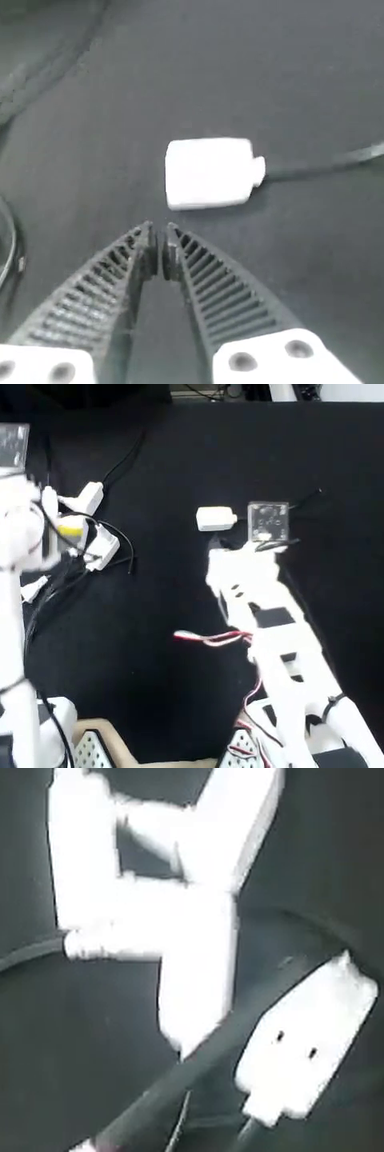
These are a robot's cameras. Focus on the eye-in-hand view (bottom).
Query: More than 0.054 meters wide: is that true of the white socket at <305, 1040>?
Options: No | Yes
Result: No
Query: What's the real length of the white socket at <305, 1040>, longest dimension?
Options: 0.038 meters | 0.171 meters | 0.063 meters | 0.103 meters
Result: 0.063 meters
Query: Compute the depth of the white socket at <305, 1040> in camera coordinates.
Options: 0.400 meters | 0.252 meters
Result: 0.252 meters
